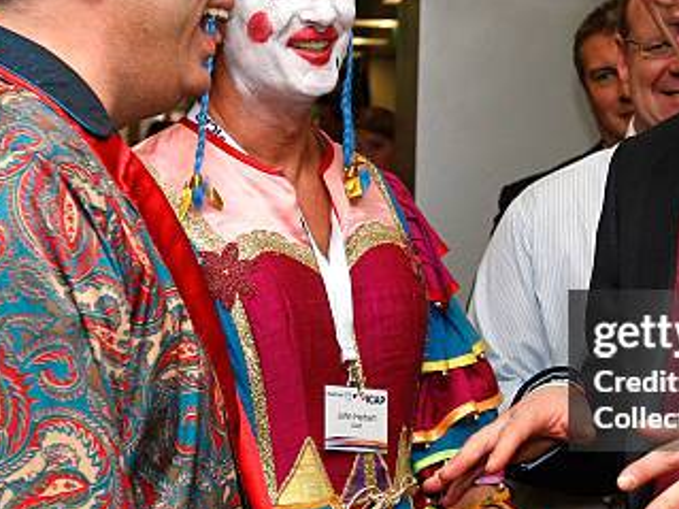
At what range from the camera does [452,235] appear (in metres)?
3.93

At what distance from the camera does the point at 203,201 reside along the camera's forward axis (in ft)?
7.20

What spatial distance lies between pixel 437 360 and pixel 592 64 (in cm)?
133

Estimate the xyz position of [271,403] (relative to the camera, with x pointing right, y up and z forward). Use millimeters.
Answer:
(-88, -194, 2087)

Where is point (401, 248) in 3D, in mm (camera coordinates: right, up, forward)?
(89, 9, 2301)

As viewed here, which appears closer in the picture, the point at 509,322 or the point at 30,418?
the point at 30,418

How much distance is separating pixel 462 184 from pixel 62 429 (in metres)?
2.75

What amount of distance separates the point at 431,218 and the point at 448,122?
0.24 metres

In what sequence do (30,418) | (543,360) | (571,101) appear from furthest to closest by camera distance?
(571,101) > (543,360) > (30,418)

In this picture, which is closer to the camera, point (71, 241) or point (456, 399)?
point (71, 241)

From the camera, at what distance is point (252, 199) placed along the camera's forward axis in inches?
86.7

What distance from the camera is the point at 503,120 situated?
3898mm

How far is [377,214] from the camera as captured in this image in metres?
2.33

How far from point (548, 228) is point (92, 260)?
5.03 feet

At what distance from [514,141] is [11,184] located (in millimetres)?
2715

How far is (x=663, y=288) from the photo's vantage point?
1863 millimetres

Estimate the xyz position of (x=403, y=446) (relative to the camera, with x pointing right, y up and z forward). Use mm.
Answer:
(90, -268, 2233)

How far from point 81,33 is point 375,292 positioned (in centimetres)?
82

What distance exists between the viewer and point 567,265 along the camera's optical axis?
2.67 meters

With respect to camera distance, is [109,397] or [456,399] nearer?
[109,397]

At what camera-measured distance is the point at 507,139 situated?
390 centimetres

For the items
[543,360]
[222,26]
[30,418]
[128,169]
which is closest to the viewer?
[30,418]

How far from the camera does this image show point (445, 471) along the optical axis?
1.69 metres
